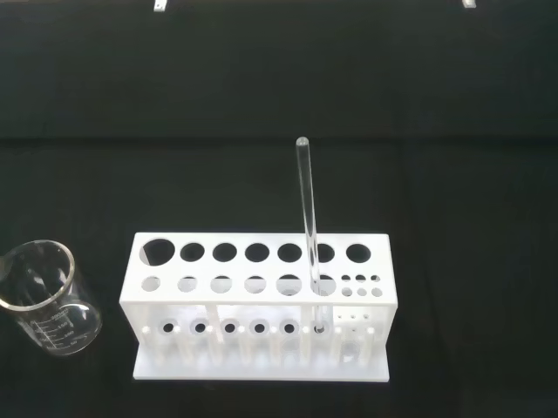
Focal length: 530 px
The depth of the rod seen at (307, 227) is 38.2 centimetres.
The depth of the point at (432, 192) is 61.7 centimetres.
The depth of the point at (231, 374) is 48.0 centimetres.
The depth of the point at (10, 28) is 83.1 centimetres.
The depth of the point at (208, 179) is 63.3 centimetres.
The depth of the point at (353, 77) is 75.1 centimetres.
